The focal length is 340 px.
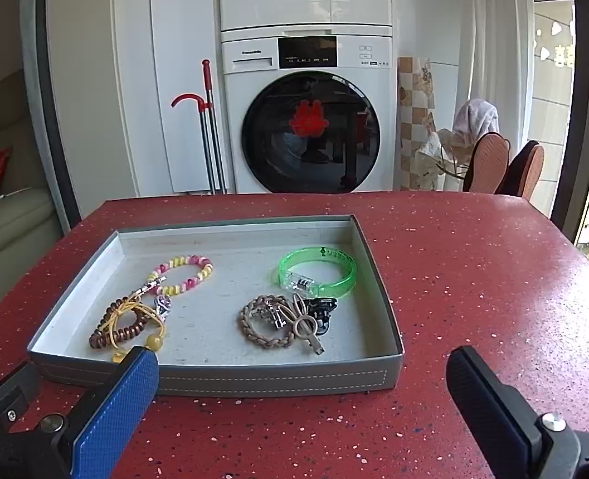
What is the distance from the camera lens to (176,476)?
164 millimetres

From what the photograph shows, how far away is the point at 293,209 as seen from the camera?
0.49 metres

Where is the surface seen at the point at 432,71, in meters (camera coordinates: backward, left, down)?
(-1.157, -0.536, -0.668)

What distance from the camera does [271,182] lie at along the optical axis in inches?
50.70

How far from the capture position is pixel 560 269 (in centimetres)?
32.0

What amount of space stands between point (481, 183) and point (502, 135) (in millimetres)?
322

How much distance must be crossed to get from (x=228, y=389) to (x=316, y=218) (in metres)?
0.22

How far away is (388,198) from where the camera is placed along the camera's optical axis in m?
0.51

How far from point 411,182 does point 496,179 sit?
0.56m

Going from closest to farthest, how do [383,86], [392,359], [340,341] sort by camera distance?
[392,359] → [340,341] → [383,86]

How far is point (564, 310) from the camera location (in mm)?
260

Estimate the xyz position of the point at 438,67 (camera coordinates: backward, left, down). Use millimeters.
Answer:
(-1160, -568, -691)

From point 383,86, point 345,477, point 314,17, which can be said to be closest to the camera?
point 345,477

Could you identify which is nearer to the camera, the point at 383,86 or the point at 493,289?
the point at 493,289

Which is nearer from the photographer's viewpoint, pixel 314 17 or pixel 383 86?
pixel 314 17

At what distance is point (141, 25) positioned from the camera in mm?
922

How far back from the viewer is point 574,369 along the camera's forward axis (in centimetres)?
19.8

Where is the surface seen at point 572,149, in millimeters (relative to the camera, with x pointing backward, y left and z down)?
(-731, -805, -274)

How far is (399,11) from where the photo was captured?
42.81 inches

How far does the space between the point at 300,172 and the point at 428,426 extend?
1135mm

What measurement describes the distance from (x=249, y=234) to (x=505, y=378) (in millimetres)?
298

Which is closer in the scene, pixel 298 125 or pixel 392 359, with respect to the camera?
pixel 392 359

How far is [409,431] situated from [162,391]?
0.17 meters
